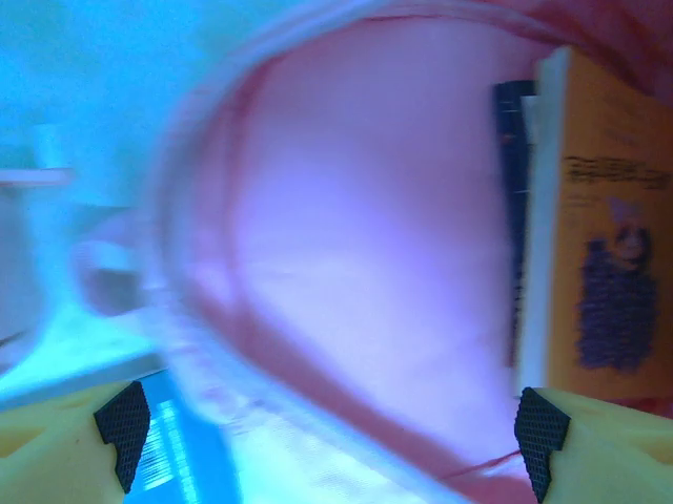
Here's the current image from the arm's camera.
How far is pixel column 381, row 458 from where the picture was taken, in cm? Looks like 25.4 cm.
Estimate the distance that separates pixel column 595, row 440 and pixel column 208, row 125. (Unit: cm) About 20.7 cm, straight-line.
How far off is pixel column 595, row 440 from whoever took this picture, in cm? About 6.8 cm.
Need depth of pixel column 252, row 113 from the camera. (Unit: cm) It's roughly 22.5 cm from the lens.
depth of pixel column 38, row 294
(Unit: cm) Roughly 18.2 cm.
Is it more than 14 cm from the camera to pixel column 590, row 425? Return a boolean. False
